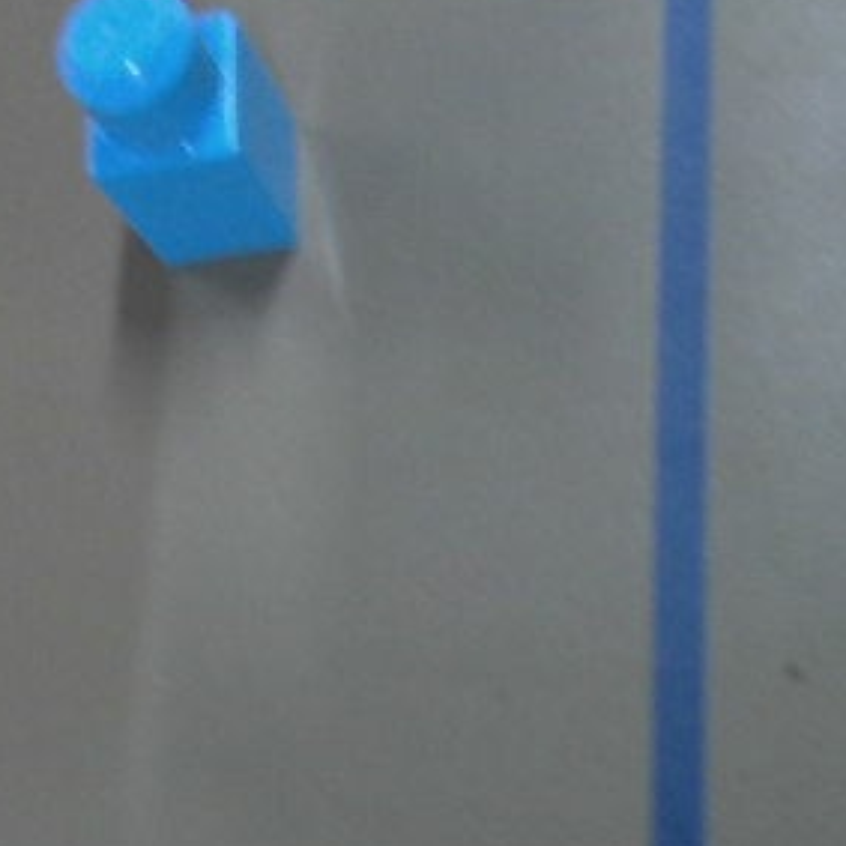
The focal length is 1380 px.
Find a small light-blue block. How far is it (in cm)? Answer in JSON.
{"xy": [189, 127], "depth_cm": 26.2}
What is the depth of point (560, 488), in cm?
26.7
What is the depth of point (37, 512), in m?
0.29
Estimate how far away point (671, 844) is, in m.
0.25
